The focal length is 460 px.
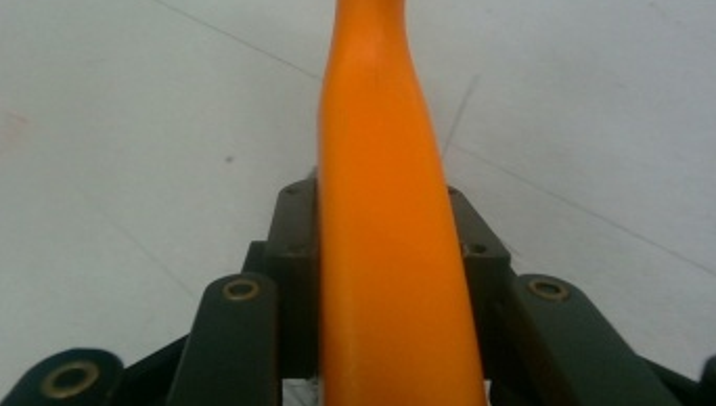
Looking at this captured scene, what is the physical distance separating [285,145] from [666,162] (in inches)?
4.81

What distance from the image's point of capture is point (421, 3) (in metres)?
0.187

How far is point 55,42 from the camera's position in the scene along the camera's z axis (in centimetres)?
21.7

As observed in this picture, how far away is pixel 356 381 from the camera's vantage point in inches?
2.58

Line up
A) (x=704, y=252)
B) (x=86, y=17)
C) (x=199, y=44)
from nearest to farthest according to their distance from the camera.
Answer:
(x=704, y=252) → (x=199, y=44) → (x=86, y=17)

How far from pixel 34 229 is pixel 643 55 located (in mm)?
232

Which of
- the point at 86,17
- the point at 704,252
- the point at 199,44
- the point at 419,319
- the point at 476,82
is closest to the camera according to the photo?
the point at 419,319

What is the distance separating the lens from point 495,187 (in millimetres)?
147

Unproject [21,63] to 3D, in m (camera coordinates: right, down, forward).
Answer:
(-0.170, -0.071, 0.215)

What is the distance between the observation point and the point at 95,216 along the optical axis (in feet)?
0.546

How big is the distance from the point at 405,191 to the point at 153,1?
0.201 m

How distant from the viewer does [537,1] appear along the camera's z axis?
7.02 inches

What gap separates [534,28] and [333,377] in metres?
0.156

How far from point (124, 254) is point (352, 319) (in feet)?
0.392

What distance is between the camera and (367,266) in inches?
2.96

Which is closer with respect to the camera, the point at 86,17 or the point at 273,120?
the point at 273,120

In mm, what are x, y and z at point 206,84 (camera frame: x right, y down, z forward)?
(-64, -50, 187)

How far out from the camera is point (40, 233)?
16.7 centimetres

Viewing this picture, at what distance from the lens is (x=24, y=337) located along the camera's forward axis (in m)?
0.149

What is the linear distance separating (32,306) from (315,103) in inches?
4.97

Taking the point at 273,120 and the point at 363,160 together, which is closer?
the point at 363,160

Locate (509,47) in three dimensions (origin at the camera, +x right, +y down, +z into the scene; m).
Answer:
(0.056, -0.058, 0.171)
